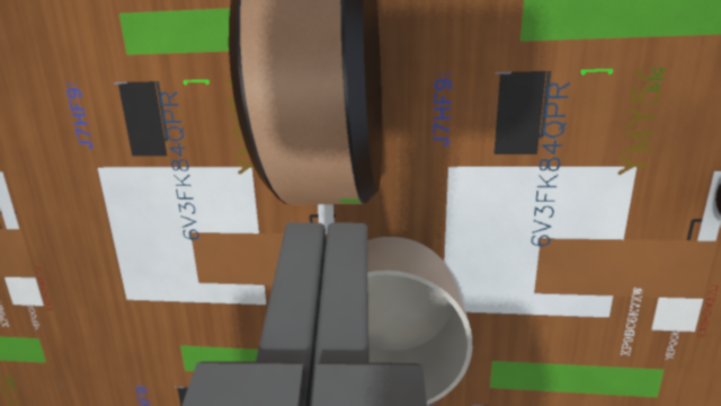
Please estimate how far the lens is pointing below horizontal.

72 degrees

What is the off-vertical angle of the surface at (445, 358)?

2 degrees

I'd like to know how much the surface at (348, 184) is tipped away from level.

43 degrees

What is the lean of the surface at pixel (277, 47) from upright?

80 degrees

